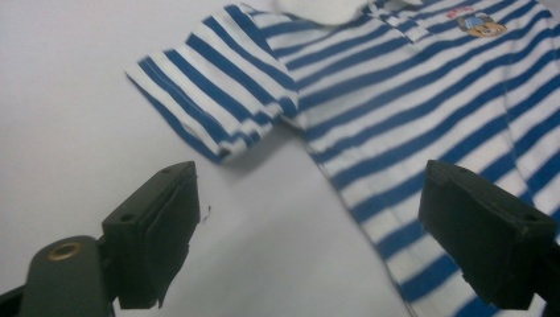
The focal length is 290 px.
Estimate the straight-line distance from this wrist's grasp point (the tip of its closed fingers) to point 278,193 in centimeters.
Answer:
3.5

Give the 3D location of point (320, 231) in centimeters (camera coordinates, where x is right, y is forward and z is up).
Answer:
(1.9, 13.3, -3.4)

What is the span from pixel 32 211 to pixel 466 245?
0.570 ft

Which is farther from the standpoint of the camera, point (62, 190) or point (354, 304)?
point (62, 190)

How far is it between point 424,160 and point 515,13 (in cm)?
20.2

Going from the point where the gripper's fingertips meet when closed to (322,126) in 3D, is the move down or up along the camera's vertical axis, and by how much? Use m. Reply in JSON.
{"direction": "up", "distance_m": 0.025}

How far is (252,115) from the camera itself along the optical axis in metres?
0.162

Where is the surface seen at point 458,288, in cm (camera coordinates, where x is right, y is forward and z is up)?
(7.6, 12.0, -5.5)

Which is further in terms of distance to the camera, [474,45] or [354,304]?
[474,45]

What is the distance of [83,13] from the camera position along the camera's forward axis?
224 mm

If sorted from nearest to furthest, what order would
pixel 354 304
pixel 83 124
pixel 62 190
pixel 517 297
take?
1. pixel 517 297
2. pixel 354 304
3. pixel 62 190
4. pixel 83 124

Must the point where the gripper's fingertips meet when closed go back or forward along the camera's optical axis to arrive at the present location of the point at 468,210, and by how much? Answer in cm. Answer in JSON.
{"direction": "back", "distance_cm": 3.8}

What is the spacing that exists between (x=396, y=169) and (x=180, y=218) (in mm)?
116

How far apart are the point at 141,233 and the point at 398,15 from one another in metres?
0.254

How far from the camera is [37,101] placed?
17.0 cm

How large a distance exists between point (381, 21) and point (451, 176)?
0.605ft

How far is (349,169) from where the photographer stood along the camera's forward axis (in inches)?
5.91

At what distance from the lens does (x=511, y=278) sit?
63 millimetres

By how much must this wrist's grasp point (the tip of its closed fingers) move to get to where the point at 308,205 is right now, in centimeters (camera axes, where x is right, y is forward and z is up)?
(0.4, 2.8, -1.7)

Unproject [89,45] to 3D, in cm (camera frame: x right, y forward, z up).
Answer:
(-13.6, 20.2, 8.0)

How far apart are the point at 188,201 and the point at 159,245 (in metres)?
0.020

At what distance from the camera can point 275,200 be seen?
142 millimetres

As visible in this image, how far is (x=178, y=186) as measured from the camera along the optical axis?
0.084 m

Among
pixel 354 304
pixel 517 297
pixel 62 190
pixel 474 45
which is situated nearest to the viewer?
pixel 517 297

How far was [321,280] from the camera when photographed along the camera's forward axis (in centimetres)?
12.1

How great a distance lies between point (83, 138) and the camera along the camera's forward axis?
0.514ft
